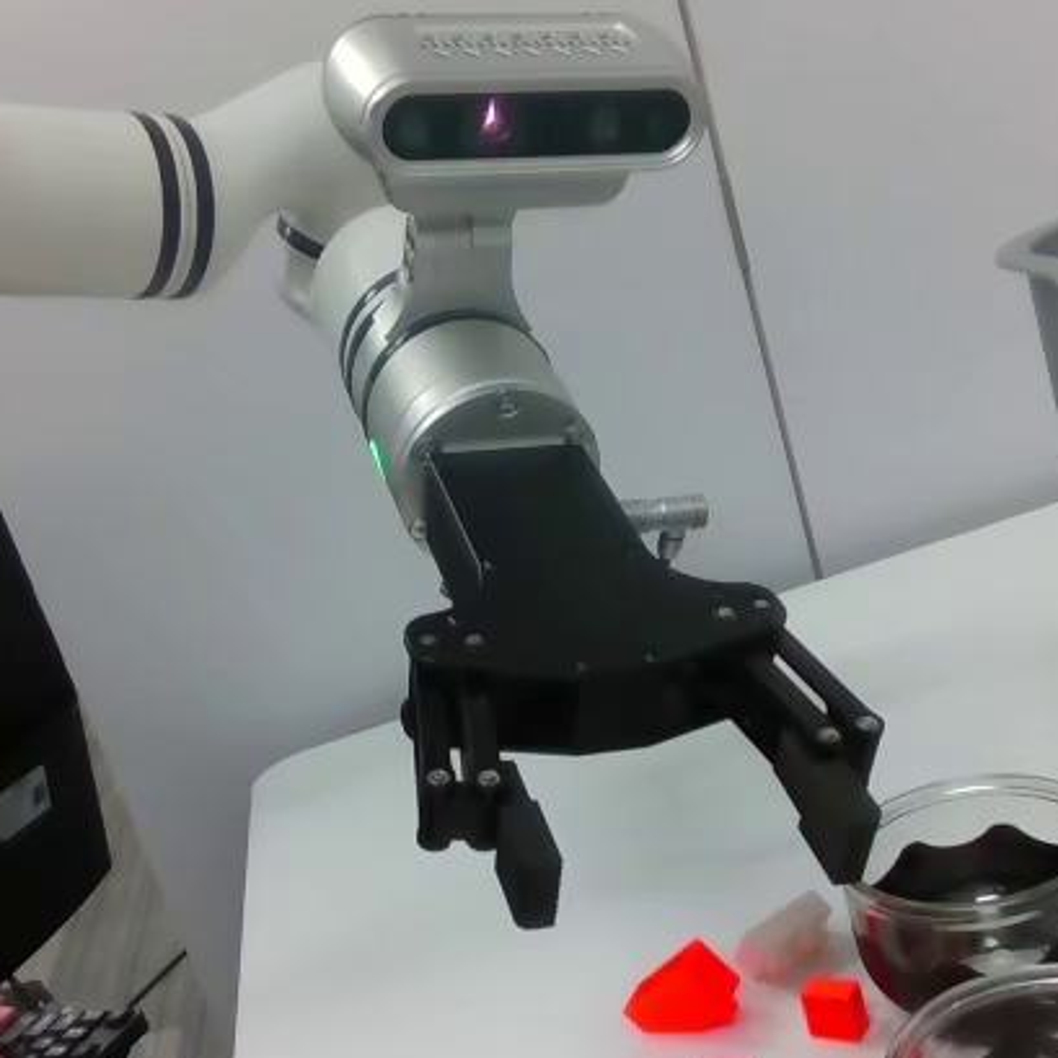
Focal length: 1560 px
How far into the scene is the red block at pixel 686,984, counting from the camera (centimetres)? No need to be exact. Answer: around 49 centimetres
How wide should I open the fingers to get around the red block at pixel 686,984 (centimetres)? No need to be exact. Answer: around 3 centimetres
